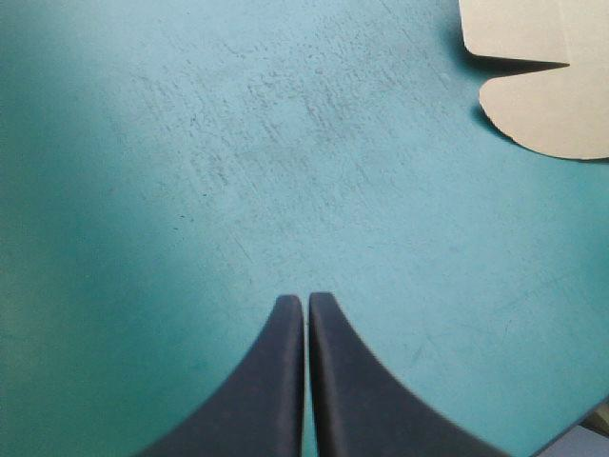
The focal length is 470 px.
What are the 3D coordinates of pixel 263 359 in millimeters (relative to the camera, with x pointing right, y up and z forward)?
(-7, -28, 86)

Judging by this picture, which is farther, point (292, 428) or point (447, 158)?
point (447, 158)

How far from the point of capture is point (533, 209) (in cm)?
44.9

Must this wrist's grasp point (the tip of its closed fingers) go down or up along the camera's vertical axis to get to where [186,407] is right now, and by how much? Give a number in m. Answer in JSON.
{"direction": "down", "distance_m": 0.129}

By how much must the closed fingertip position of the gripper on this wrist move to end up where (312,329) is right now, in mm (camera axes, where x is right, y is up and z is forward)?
(1, 5, -20)

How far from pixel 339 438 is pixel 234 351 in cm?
35.1

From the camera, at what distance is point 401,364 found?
1.272 feet

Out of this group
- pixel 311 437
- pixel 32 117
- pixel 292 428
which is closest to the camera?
pixel 292 428

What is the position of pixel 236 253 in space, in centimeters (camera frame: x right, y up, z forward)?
(-6.0, -4.5, 43.4)

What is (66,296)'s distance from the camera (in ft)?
1.373

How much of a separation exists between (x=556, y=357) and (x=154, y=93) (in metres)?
0.465

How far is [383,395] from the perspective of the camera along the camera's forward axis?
73mm

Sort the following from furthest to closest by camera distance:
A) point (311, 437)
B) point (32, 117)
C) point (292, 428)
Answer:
point (32, 117), point (311, 437), point (292, 428)

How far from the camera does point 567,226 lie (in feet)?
1.446

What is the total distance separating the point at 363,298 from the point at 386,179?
0.124 m

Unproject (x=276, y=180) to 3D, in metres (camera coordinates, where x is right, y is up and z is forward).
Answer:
(-0.025, 0.025, 0.468)

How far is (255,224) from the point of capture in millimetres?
447

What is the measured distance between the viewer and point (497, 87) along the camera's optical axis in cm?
49.2

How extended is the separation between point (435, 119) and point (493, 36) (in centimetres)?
10.5

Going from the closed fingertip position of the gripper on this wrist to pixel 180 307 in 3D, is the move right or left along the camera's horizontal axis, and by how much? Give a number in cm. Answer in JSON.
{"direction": "left", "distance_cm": 10.7}

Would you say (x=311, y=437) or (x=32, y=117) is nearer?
(x=311, y=437)

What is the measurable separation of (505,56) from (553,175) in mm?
134

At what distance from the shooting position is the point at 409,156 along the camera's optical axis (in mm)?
478

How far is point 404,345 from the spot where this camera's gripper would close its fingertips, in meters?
0.300

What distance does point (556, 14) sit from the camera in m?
0.502

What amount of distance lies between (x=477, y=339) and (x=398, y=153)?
19.1 cm

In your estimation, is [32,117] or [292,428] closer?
[292,428]
